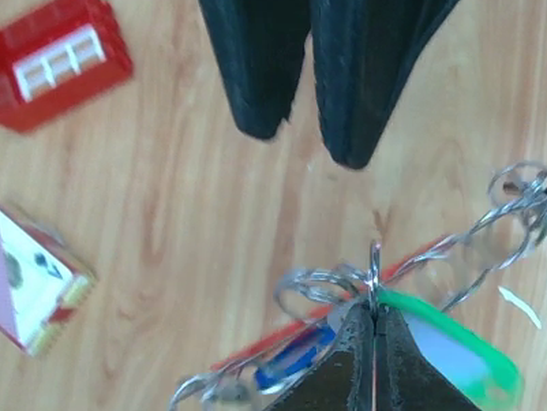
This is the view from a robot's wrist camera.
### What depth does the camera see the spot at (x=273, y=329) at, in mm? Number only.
386

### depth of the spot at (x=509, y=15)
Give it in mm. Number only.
371

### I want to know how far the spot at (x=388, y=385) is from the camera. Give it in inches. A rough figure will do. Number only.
4

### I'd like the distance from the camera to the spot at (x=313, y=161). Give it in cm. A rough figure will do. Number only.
40

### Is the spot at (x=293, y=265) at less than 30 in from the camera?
Yes

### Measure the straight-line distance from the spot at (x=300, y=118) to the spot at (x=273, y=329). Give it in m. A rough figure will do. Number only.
0.14

